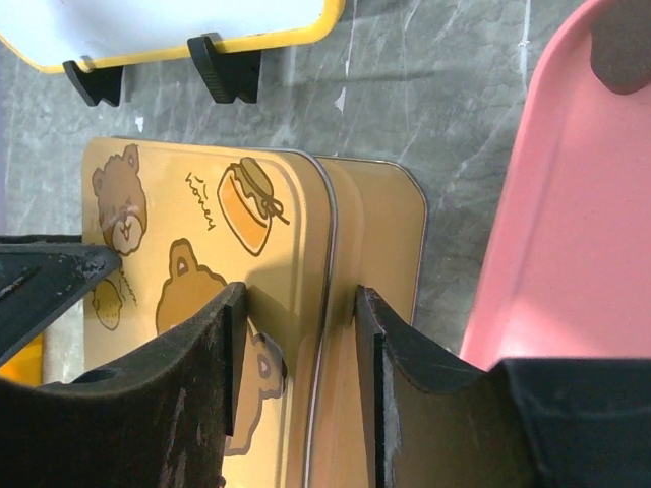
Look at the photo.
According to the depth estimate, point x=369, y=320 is 11 centimeters from the camera.
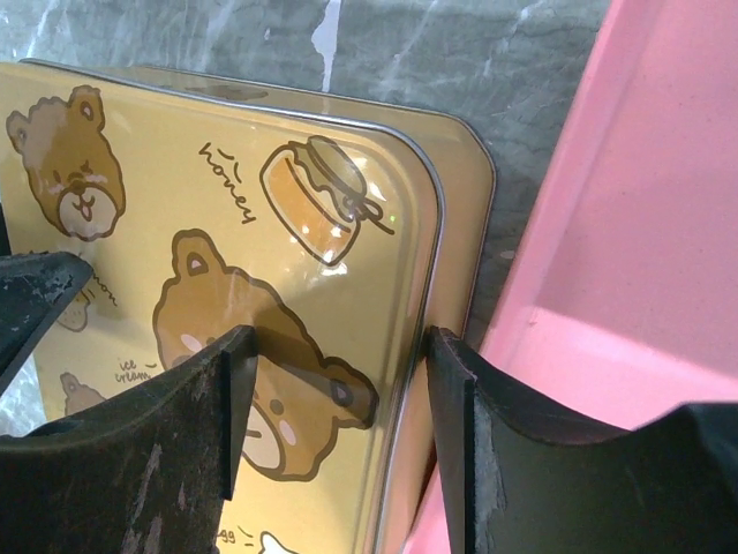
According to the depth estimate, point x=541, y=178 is 15 centimeters from the camera.
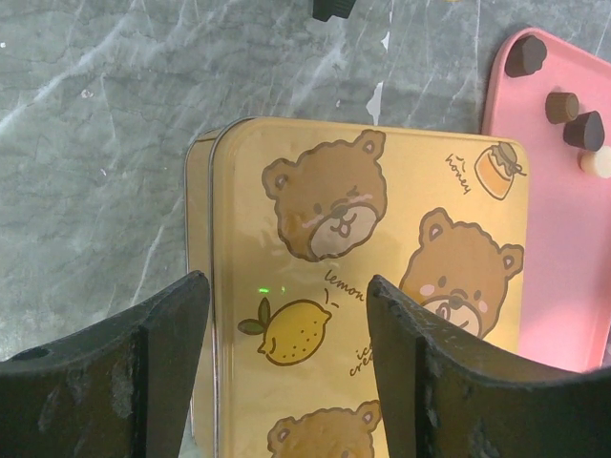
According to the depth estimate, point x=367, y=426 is 20 centimeters from the camera.
